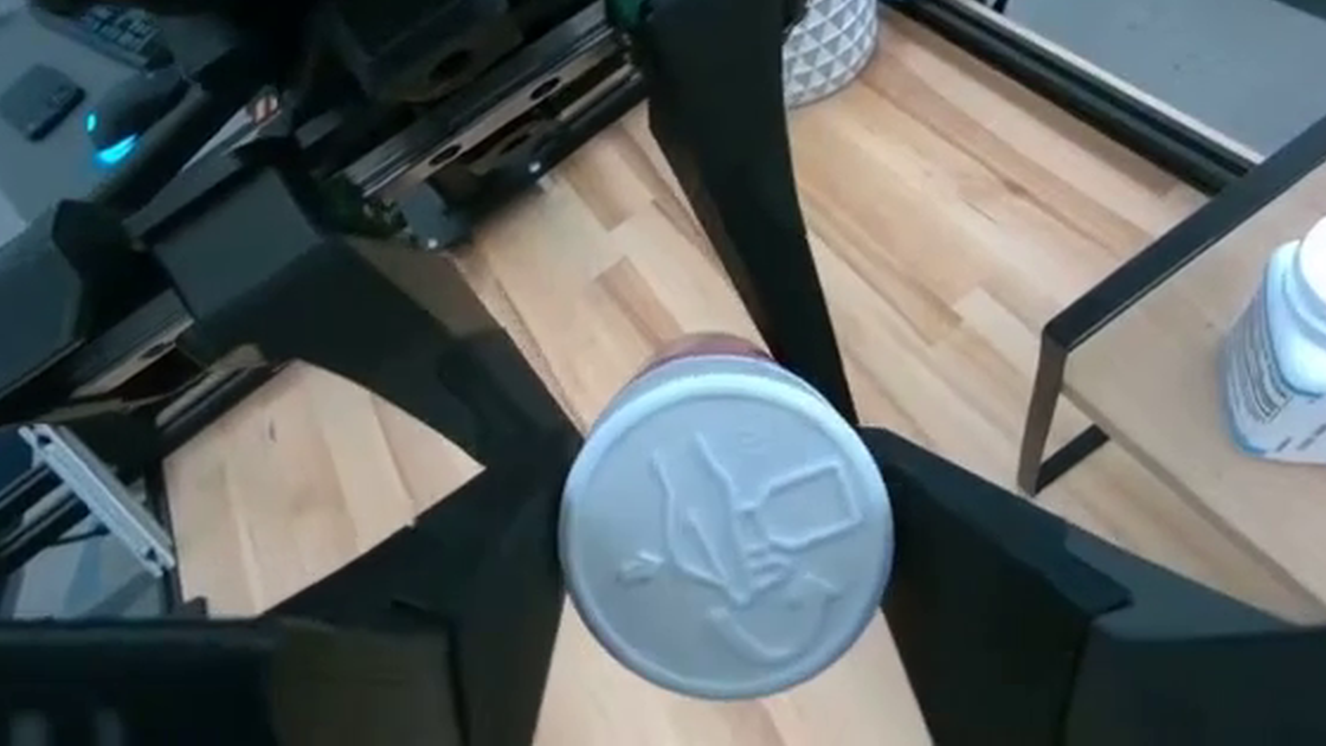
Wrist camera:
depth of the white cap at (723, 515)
Maybe 3 inches.
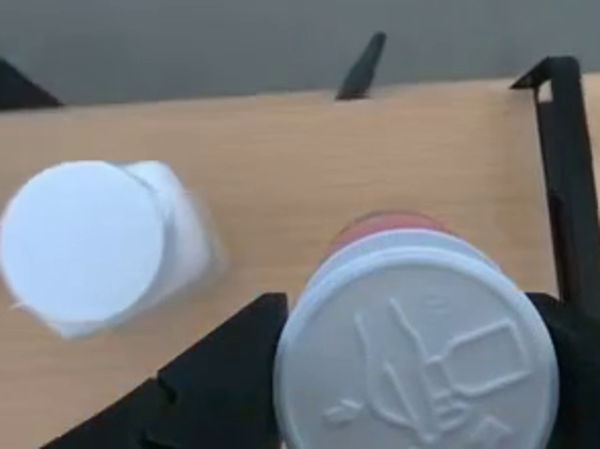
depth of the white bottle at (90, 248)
Maybe 6 inches.
